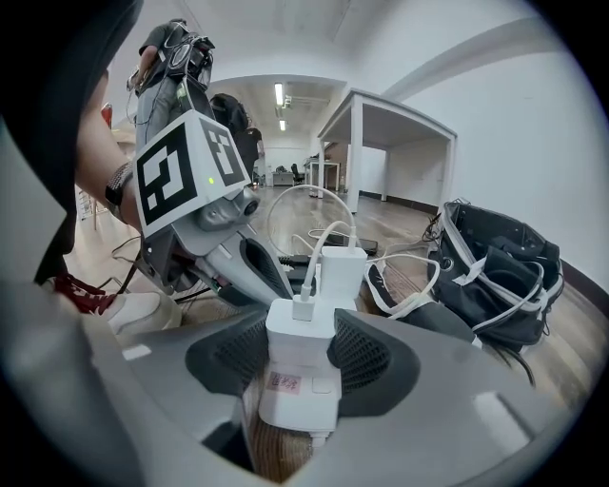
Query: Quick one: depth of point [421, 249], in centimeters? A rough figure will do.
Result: 39 cm
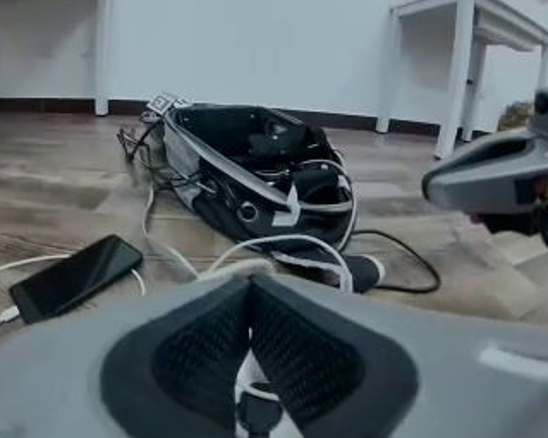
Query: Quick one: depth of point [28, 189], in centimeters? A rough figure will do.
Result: 43 cm
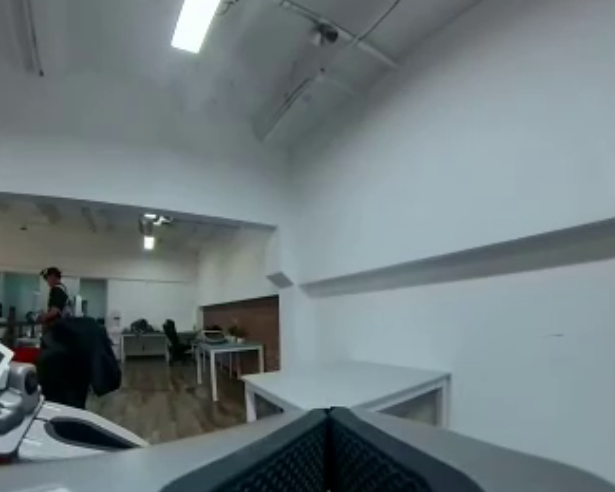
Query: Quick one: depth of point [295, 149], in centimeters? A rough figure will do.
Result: 332 cm
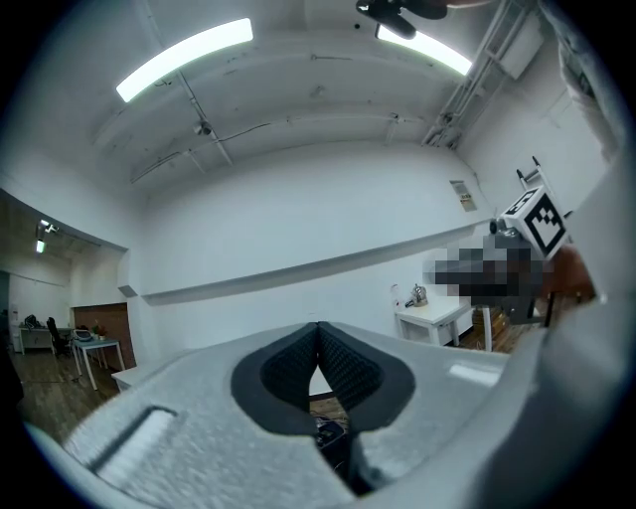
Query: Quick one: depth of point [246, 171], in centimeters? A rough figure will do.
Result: 169 cm
